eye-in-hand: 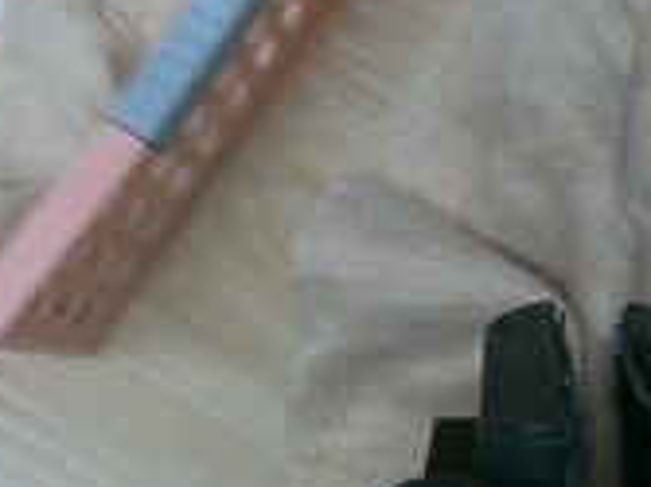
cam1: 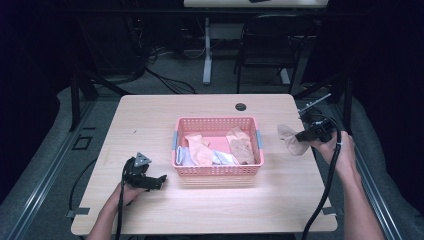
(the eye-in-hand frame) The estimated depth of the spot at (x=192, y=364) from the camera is 26.7 cm.
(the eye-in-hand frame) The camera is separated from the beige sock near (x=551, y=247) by 12.6 cm.
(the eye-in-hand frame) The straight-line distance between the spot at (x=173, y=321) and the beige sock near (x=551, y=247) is 16.6 cm.
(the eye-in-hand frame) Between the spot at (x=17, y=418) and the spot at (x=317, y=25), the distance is 15.0 cm.
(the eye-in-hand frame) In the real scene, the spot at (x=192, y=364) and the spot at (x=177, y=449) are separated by 2.6 cm, point to point.
